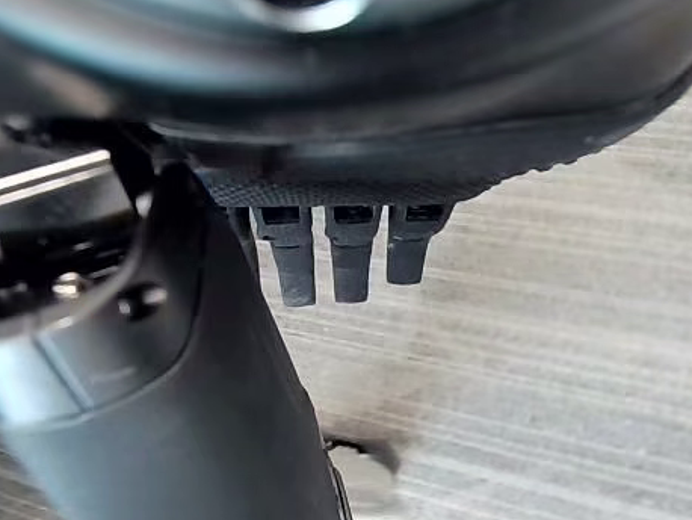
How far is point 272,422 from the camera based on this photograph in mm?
73

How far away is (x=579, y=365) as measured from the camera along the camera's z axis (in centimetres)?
55.5

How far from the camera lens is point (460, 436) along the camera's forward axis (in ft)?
1.88

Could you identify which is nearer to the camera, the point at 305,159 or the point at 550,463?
the point at 305,159

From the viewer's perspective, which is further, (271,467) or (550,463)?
(550,463)

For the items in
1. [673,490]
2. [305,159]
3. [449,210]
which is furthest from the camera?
[673,490]

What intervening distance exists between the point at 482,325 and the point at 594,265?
0.15 meters

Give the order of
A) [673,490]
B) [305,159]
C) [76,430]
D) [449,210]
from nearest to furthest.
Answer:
[76,430] → [305,159] → [449,210] → [673,490]

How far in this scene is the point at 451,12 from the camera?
51 mm

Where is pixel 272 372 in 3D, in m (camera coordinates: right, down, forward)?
(-0.012, 0.019, 0.075)

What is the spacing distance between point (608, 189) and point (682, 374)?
0.23m

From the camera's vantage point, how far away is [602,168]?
0.59 meters

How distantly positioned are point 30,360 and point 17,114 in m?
0.03

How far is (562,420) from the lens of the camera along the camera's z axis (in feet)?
1.80

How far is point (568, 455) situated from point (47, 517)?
753mm

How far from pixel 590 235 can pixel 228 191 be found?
0.59 metres

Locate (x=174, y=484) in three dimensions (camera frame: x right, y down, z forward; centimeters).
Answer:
(-2.3, 3.0, 6.1)

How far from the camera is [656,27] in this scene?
0.06 meters

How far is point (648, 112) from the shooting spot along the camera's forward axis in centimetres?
7.1

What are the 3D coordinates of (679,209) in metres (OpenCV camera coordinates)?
(0.401, -0.061, 0.561)

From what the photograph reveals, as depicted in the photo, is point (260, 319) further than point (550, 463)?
No

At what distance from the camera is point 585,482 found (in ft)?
1.75

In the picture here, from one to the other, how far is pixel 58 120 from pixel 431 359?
0.58 meters
